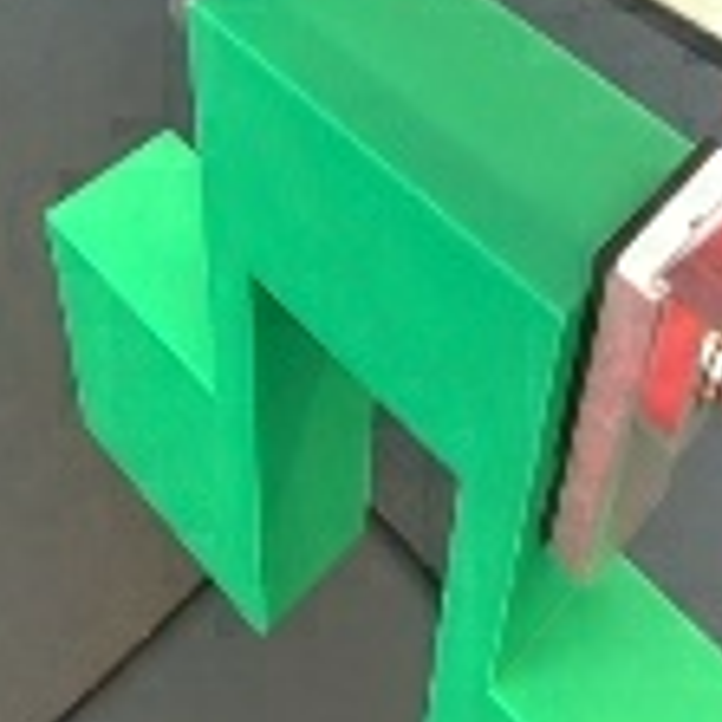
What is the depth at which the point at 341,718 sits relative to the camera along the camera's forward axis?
0.421m

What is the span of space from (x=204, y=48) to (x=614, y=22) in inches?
10.15

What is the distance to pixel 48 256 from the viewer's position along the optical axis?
0.422 m

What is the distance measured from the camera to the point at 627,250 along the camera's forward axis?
0.114 m

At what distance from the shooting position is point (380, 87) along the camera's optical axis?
0.451 feet

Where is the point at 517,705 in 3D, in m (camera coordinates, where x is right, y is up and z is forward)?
(0.024, -0.039, 0.152)

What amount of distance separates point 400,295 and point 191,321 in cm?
7.0

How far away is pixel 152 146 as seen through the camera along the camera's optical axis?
0.223m

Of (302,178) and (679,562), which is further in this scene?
(679,562)

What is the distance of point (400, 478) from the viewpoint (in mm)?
470

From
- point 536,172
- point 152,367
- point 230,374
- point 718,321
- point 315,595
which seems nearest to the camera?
point 718,321

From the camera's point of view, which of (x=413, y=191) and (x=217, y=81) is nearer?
(x=413, y=191)

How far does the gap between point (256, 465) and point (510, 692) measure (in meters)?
0.057

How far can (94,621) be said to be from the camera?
0.425 metres

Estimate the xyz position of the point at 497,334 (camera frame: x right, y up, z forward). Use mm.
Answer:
(16, 2, 123)

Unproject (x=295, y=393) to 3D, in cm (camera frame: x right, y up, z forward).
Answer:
(-1.2, -0.5, 18.3)

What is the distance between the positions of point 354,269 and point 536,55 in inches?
1.29

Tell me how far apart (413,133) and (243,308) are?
4.5 cm

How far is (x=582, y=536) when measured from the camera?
13.0 cm

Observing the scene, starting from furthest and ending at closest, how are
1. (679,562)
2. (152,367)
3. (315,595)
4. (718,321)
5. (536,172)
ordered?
(315,595) > (679,562) > (152,367) > (536,172) > (718,321)

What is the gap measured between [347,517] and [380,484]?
265 mm

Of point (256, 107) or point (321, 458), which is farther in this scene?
point (321, 458)

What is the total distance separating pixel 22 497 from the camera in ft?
1.348
